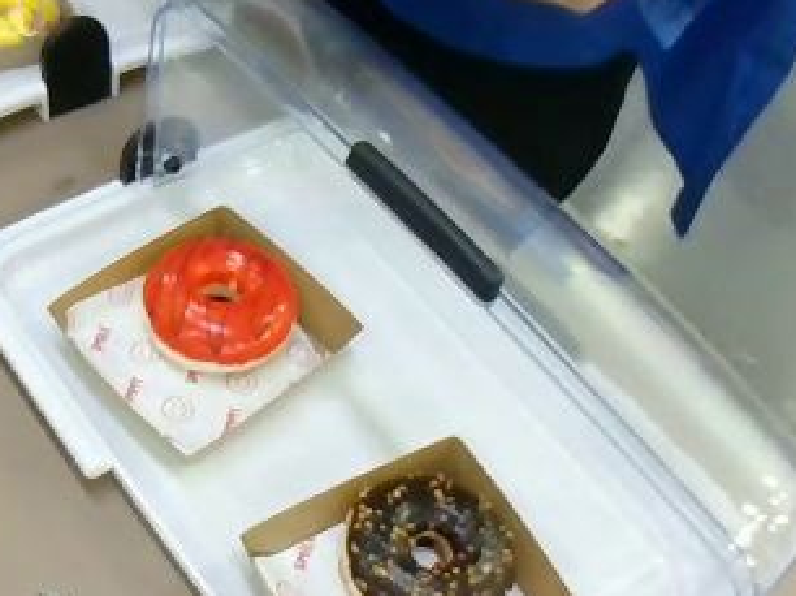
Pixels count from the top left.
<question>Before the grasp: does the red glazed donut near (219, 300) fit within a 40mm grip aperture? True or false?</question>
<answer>false</answer>
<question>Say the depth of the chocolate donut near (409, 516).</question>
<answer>about 495mm</answer>
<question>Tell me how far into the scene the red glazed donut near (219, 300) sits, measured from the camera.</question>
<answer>about 555mm</answer>
